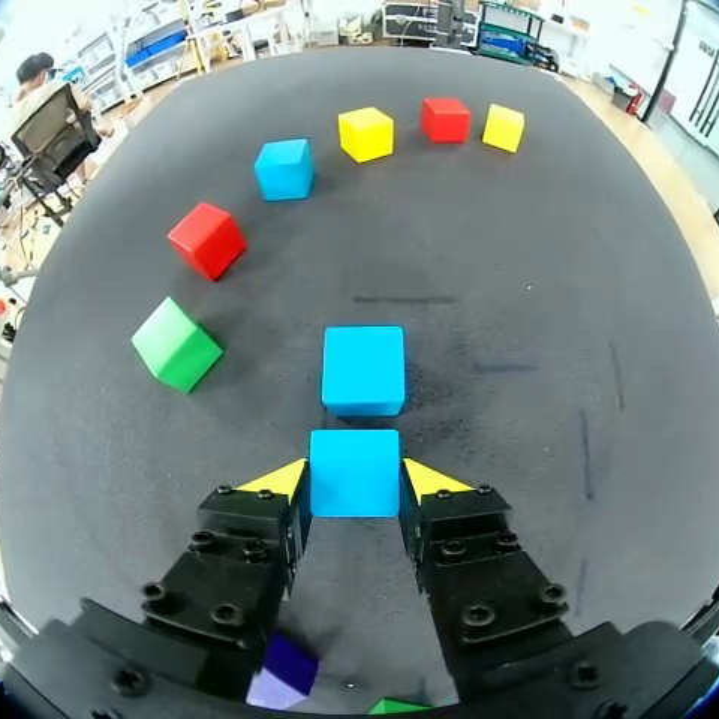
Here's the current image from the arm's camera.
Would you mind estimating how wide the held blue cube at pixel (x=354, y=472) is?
Around 3 centimeters.

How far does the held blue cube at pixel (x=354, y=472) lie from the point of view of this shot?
Around 9 centimeters.

